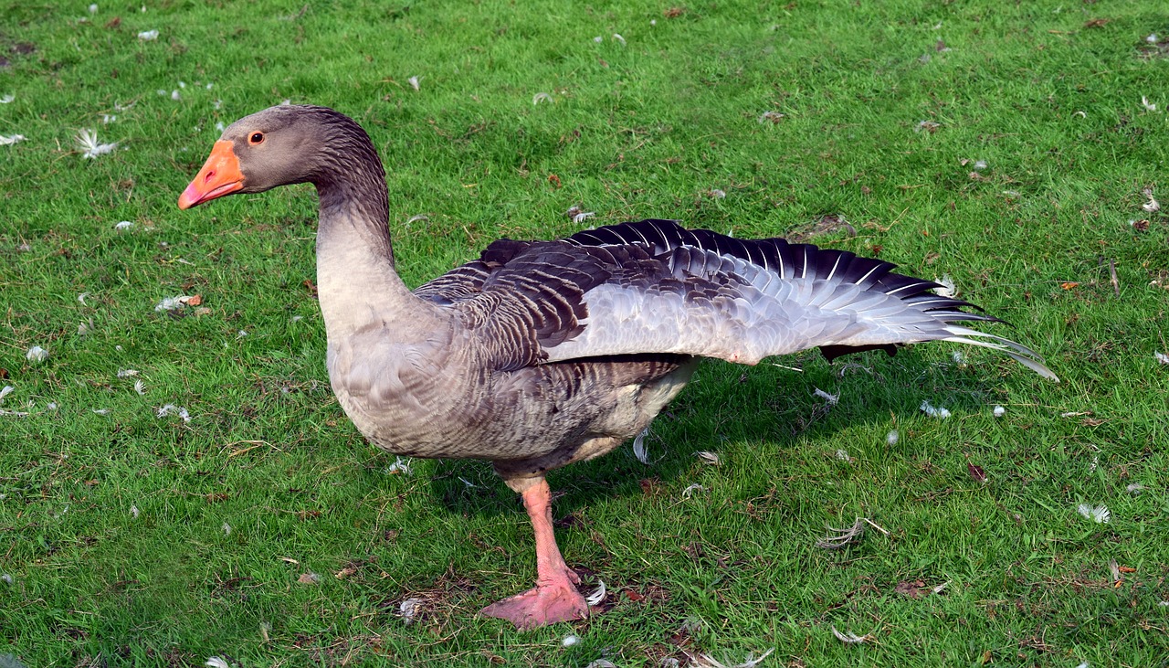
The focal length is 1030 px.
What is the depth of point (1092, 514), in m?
4.309
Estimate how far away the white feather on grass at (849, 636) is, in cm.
391.4
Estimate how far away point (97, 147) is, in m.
7.875
